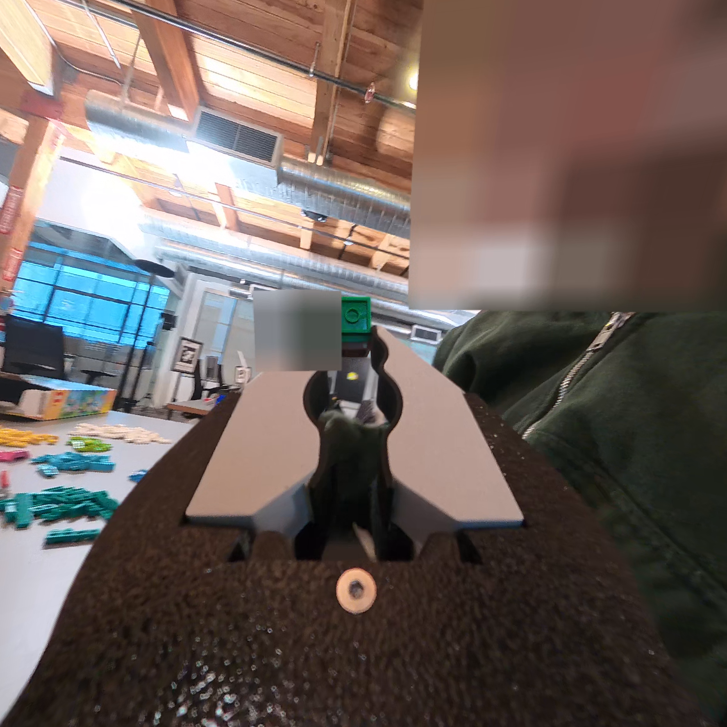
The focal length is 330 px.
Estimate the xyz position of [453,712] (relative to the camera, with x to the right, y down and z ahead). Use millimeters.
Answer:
(11, 41, 40)

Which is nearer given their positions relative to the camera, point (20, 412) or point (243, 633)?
point (243, 633)

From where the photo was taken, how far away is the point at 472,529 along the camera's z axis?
6.4cm

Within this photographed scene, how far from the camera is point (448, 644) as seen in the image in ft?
0.15

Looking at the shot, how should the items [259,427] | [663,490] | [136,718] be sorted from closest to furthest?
[136,718]
[259,427]
[663,490]

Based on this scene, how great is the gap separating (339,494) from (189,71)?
3.86 metres

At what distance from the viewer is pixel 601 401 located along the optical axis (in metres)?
0.19

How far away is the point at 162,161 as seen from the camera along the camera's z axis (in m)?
2.83

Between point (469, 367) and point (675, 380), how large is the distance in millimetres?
173

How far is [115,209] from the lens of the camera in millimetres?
4290

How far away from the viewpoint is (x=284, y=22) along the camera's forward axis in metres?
2.35

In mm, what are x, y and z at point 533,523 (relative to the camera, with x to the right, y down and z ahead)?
(32, 30, 64)

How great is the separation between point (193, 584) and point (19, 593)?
0.23 meters

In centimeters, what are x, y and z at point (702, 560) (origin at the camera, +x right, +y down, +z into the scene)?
(12.5, 7.3, 12.7)

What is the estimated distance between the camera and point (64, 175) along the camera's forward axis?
3.96 meters

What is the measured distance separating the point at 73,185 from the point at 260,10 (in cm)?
337.1

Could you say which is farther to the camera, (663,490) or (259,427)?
(663,490)

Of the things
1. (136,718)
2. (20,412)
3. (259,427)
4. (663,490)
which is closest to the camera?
(136,718)

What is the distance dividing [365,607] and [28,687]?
46 mm

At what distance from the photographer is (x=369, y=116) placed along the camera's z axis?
118.12 inches

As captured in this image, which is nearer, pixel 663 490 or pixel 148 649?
pixel 148 649

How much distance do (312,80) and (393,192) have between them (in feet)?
3.62

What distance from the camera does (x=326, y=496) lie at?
1.179 feet
